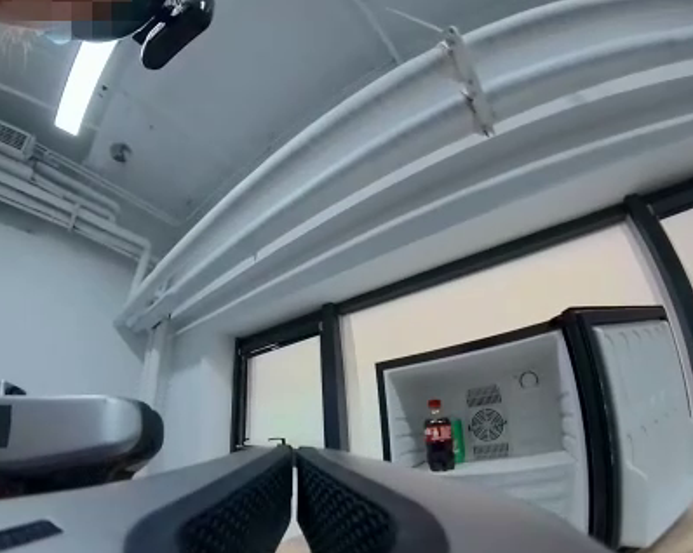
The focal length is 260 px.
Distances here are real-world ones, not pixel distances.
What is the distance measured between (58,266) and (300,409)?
252.8cm

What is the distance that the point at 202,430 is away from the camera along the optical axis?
143.3 cm

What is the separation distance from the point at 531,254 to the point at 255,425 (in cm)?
196.3

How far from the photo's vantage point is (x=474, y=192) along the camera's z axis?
3.600ft

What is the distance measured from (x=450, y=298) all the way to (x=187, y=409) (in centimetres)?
198.9

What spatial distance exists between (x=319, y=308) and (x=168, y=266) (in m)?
0.988

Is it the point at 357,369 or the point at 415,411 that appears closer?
the point at 415,411

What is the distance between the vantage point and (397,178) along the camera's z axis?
1154 mm

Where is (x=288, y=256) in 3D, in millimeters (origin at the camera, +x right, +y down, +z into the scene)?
(-340, -123, 1528)

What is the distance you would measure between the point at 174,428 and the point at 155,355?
26.80 inches

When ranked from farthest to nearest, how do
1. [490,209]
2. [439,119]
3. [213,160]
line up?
[213,160] > [490,209] > [439,119]

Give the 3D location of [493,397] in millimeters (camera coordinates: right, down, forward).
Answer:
(390, 295, 604)

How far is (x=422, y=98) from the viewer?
89.7 centimetres

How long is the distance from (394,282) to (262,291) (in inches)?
32.52

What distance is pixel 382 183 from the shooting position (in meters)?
1.176

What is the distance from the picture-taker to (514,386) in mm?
589

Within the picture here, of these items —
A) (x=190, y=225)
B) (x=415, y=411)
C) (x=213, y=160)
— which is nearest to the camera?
(x=415, y=411)

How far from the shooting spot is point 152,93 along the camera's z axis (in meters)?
1.526

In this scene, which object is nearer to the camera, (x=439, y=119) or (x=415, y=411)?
(x=415, y=411)

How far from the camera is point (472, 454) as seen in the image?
0.554 metres

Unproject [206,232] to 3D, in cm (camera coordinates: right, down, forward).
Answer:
(-69.5, -24.4, 121.2)

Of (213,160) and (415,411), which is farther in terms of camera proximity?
(213,160)

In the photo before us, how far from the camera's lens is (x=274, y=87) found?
1.744 m
